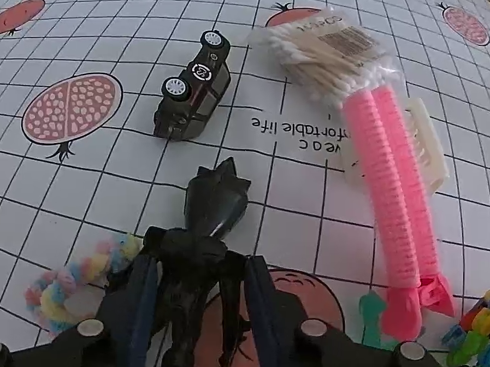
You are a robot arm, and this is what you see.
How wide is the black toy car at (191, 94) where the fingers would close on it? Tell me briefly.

Width-wise, the black toy car at (191, 94) comes in at 27 mm.

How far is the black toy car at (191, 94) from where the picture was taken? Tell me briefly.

The black toy car at (191, 94) has a depth from the camera of 163 mm.

